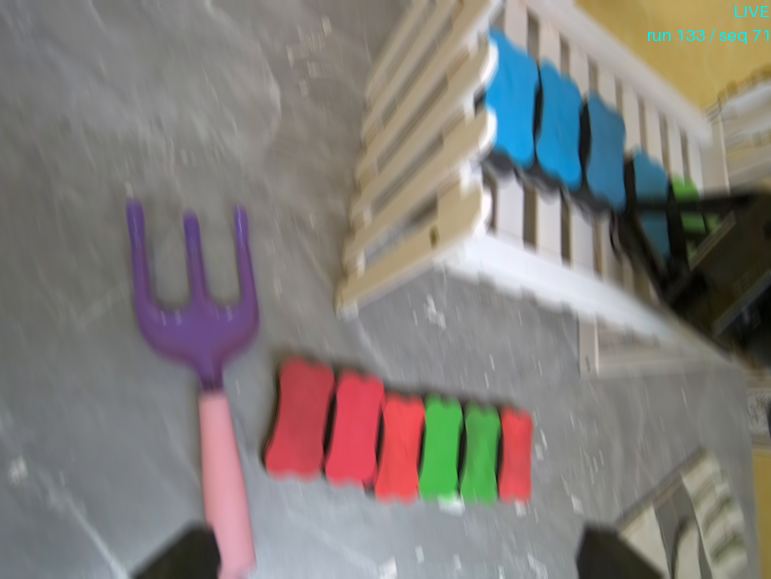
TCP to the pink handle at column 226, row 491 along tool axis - 10 centimeters
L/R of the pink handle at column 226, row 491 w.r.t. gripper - left
